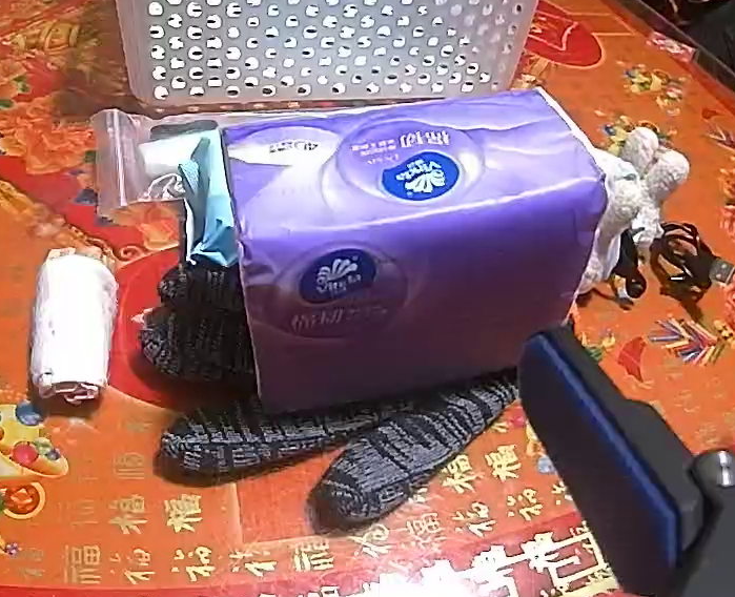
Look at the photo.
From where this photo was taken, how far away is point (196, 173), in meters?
0.320 meters
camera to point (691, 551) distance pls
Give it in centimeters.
7.0 centimeters
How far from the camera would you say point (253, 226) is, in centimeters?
17.9 centimeters
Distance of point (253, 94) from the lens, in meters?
0.389 meters
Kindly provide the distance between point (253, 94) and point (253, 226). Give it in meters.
0.239 meters
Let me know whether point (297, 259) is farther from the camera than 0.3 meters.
no
